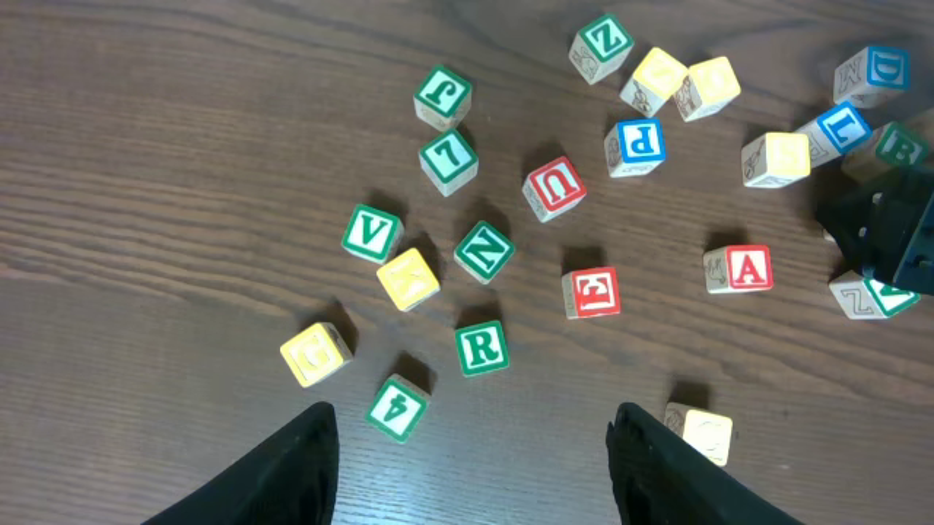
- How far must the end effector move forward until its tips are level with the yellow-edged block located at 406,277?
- 0.196 m.
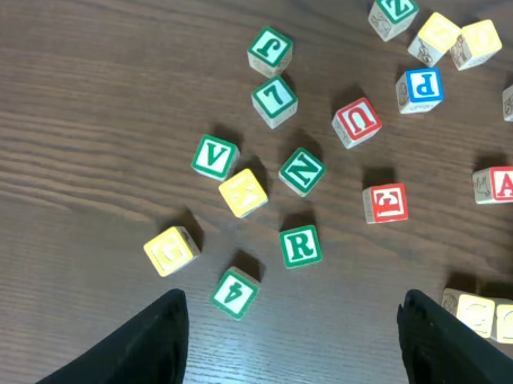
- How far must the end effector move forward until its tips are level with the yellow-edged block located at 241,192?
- 0.195 m.
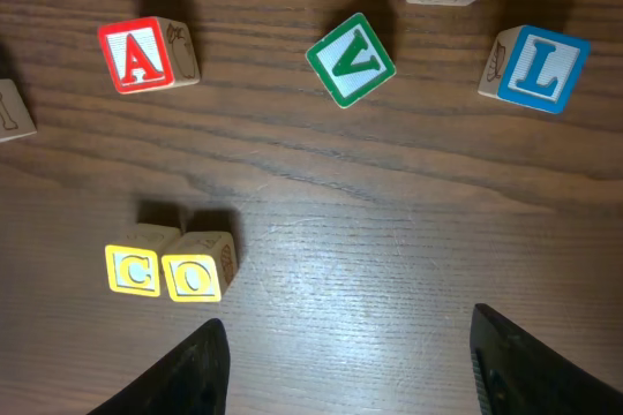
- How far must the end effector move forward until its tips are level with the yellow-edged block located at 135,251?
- 0.100 m.
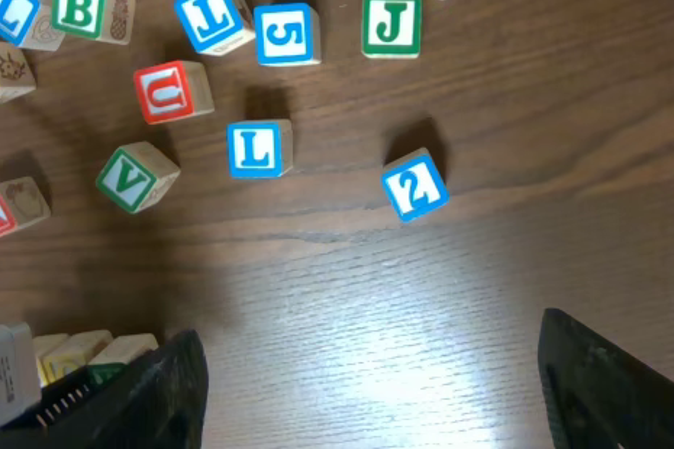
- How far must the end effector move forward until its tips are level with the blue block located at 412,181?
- 0.164 m.
